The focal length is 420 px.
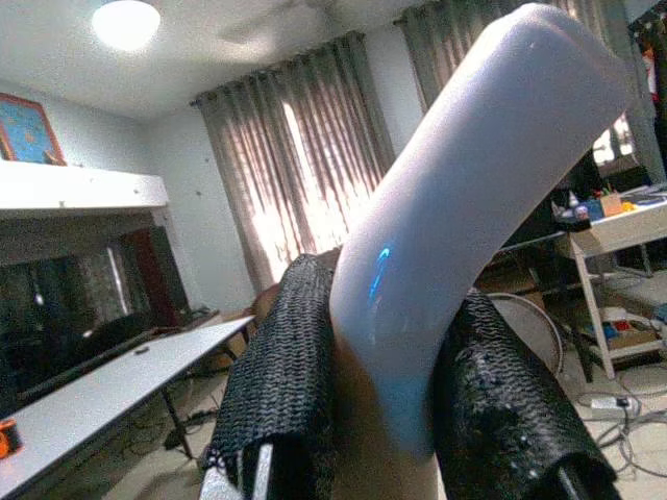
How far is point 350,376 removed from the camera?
7.0 centimetres

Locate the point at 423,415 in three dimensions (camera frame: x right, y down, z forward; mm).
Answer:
(14, 28, 69)

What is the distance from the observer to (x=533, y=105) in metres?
0.062

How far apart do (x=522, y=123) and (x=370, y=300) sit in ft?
0.115

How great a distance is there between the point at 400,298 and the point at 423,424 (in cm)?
2.3

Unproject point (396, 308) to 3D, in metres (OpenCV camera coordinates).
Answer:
(0.009, 0.010, 0.065)

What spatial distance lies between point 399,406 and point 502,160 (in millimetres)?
42

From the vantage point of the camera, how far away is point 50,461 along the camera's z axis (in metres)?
0.885

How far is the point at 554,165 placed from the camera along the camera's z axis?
0.066 meters

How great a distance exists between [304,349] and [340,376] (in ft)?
0.040

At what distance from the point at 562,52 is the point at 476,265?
0.110 ft

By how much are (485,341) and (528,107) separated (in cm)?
3.5

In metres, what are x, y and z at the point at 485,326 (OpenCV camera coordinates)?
(0.024, 0.013, 0.067)

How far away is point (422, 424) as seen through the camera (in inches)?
2.76

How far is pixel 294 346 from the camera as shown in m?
0.062

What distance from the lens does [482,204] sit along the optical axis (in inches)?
2.52

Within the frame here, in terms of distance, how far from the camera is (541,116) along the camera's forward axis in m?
0.062

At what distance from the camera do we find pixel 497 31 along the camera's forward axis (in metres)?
0.067
